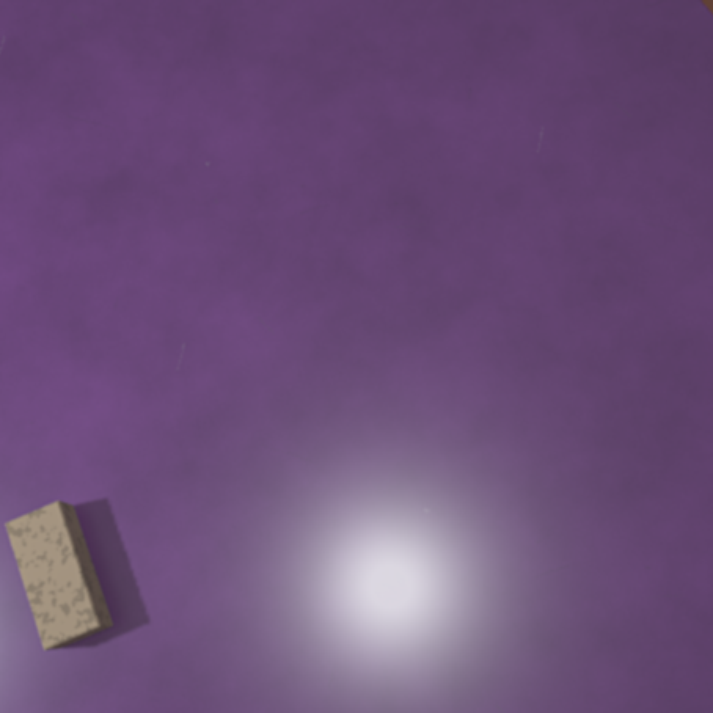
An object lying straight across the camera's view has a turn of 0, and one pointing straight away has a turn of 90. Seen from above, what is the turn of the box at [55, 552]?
67°.

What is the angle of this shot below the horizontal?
74°.

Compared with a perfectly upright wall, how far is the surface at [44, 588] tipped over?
90°.

